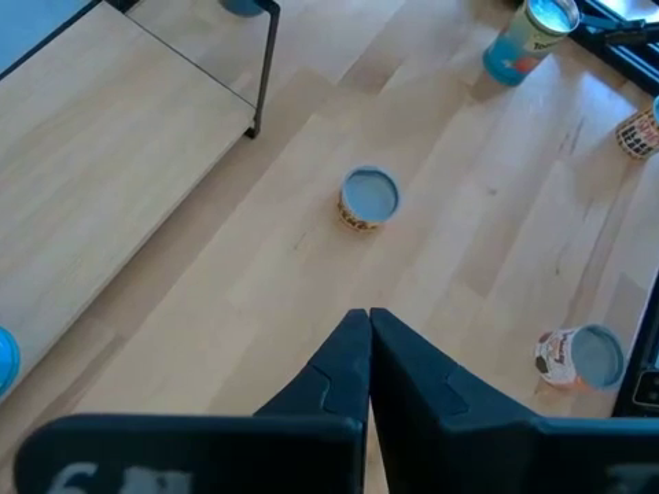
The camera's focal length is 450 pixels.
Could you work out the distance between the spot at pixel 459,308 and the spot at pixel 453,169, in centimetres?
Approx. 16.9cm

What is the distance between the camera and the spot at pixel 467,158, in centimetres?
Approx. 55.2cm

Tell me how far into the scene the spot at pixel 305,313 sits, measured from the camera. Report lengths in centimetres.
Approx. 45.0cm

